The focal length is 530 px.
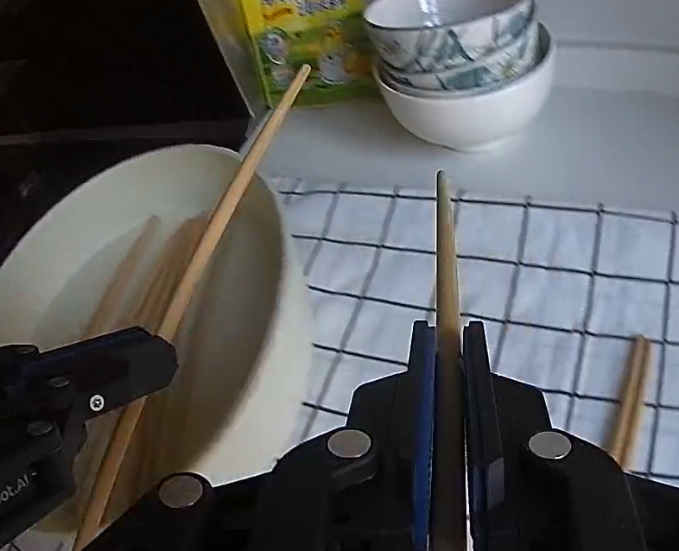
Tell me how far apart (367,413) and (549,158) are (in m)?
0.330

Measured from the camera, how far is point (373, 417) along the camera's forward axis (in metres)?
0.095

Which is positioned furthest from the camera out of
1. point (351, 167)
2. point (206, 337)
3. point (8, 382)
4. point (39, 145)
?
point (39, 145)

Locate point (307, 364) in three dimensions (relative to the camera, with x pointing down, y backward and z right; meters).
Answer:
(0.051, -0.299, -0.019)

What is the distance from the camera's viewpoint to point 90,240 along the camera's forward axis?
1.382 ft

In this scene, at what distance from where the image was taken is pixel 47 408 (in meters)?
0.128

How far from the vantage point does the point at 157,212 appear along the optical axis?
42.2cm

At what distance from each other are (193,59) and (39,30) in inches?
9.81

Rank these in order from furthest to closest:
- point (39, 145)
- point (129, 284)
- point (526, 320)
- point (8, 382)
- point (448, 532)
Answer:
1. point (39, 145)
2. point (129, 284)
3. point (526, 320)
4. point (8, 382)
5. point (448, 532)

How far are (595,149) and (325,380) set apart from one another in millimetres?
256

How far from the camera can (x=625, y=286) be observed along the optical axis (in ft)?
0.910

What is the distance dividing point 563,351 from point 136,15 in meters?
0.464

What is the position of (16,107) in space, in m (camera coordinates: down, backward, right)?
(-0.234, -0.682, -0.512)

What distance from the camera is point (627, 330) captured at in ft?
0.870

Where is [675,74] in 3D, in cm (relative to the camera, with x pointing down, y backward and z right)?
(-16.2, -34.7, 27.0)

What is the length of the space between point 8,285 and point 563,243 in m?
0.418

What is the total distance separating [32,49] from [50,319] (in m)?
0.379

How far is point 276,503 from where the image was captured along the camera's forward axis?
72 mm

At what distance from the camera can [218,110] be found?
0.512 m

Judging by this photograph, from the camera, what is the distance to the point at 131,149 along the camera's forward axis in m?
0.580

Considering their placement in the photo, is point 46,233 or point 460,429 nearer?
point 460,429

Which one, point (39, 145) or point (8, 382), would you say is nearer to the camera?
point (8, 382)

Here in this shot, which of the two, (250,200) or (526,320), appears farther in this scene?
(250,200)
